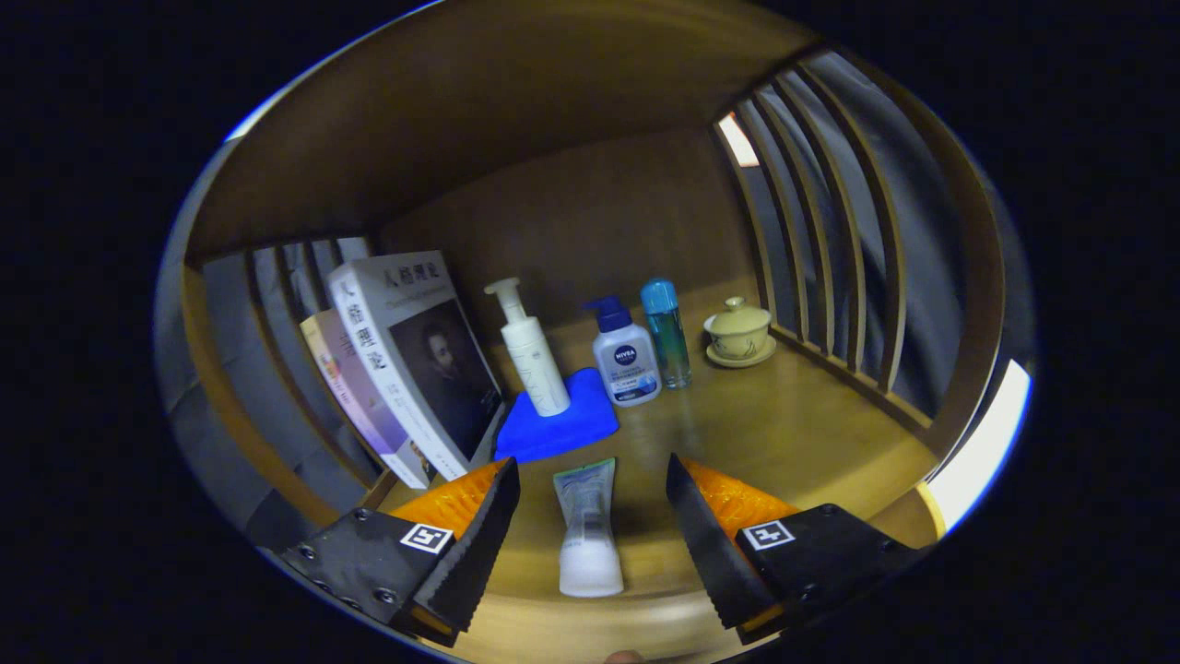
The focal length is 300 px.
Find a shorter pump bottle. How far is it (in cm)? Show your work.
Position in the image: (624, 353)
Edge pixels: (594, 358), (652, 342)
Apparent size = √((652 - 594)² + (358 - 342)²) = 60 px
Physical size ≈ 6.2 cm
Depth = focal length · physical size / apparent size = 300 · 6.2 / 60 = 31.0 cm
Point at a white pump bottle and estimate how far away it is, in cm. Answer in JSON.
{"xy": [522, 333], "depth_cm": 30.7}
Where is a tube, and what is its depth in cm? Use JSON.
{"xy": [579, 503], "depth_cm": 18.8}
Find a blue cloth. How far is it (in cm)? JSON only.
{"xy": [535, 436], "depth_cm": 28.2}
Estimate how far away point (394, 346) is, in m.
0.22
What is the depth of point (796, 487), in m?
0.15
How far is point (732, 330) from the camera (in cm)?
31.0
